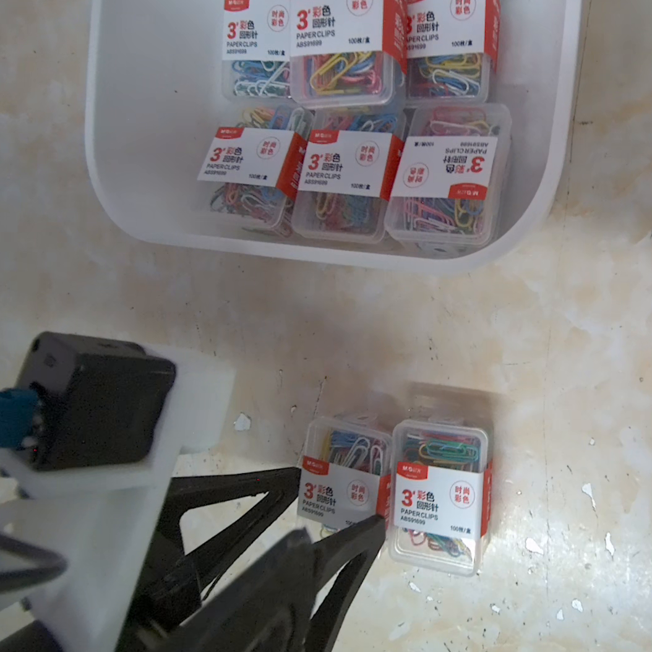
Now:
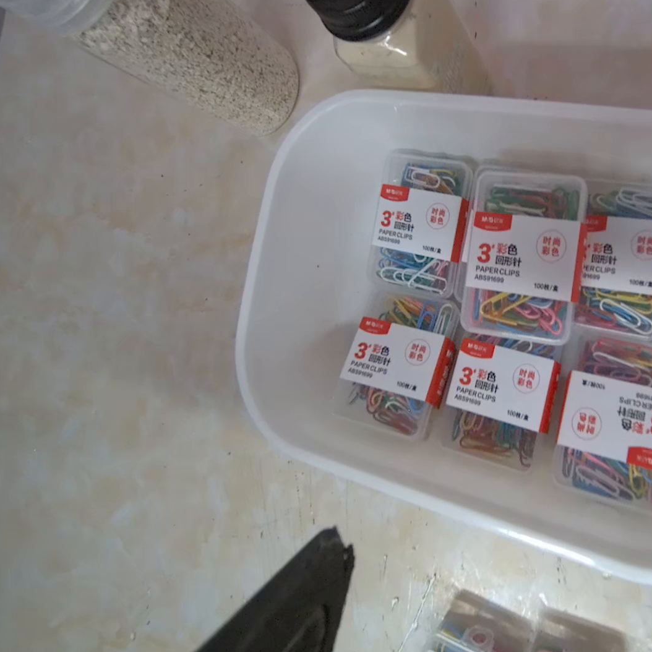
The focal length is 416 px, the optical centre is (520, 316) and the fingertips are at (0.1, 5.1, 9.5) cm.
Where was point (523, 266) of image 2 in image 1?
[337, 25]
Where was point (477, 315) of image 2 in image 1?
[310, 90]
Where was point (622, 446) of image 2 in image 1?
[445, 185]
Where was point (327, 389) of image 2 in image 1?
[190, 200]
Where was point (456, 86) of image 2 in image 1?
out of view
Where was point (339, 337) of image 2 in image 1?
[198, 151]
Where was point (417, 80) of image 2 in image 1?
out of view
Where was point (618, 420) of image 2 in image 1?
[443, 167]
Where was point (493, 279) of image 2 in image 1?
[313, 44]
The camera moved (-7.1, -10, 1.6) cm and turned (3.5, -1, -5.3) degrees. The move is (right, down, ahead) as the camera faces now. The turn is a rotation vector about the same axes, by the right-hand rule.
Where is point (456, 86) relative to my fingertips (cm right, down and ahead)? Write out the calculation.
Match in image 1: out of view, so can't triangulate
Depth ~ 20.8 cm
Right of the camera ~ -3.2 cm
Down from the camera ~ -10.7 cm
From the fingertips = (right, down, depth) - fingertips = (-3.2, -10.7, 20.8) - (0.1, 5.1, 9.5) = (-3.3, -15.8, 11.3) cm
Between the fingers? no
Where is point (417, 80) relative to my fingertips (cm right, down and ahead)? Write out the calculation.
Match in image 1: out of view, so can't triangulate
Depth ~ 18.8 cm
Right of the camera ~ -4.6 cm
Down from the camera ~ -9.9 cm
From the fingertips = (right, down, depth) - fingertips = (-4.6, -9.9, 18.8) - (0.1, 5.1, 9.5) = (-4.7, -15.0, 9.3) cm
Between the fingers? no
